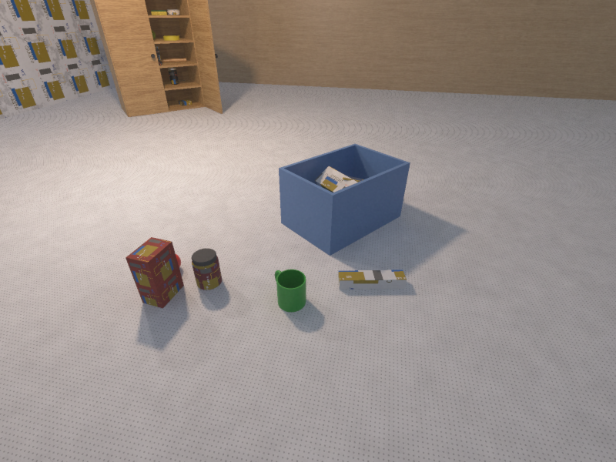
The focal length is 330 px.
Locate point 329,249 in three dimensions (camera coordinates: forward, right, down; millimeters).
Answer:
(1066, 68, 58)

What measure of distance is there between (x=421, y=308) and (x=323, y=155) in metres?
0.636

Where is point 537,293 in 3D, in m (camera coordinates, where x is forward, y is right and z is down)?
(0.938, 0.647, 0.177)

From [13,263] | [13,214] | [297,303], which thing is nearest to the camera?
[297,303]

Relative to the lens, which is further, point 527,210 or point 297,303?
point 527,210

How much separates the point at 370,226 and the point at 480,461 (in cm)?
72.5

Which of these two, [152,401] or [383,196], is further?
[383,196]

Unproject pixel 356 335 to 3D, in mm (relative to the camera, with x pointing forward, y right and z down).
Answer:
(815, 118, 256)

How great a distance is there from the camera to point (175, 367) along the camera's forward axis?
2.426ft

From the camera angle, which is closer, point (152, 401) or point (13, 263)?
point (152, 401)

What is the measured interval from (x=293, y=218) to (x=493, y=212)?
31.59 inches

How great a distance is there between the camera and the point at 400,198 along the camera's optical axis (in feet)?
4.012

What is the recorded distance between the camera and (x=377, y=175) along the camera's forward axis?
1.069 metres

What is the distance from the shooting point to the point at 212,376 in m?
0.721

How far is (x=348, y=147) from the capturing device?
1291 millimetres

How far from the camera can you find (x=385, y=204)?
46.14 inches

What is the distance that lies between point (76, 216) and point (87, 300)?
523mm

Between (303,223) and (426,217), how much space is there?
1.634 ft

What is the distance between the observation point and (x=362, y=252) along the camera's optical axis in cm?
109.1

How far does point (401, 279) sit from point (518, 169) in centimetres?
117.9

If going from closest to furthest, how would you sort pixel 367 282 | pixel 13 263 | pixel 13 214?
pixel 367 282 < pixel 13 263 < pixel 13 214

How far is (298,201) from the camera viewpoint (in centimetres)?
110.0

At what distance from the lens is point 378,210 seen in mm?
1159
